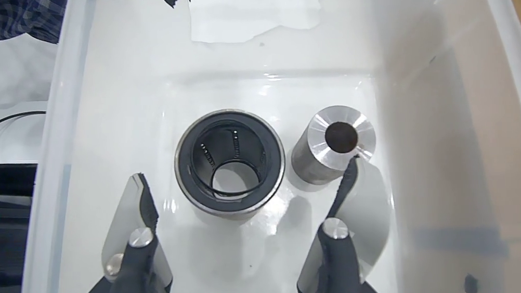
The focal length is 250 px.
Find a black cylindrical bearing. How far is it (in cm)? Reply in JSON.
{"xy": [233, 139], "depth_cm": 13.5}
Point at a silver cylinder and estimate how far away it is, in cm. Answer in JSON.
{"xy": [339, 133], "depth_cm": 13.8}
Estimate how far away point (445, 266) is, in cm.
12.9
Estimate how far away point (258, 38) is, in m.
0.163
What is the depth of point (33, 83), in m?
0.850
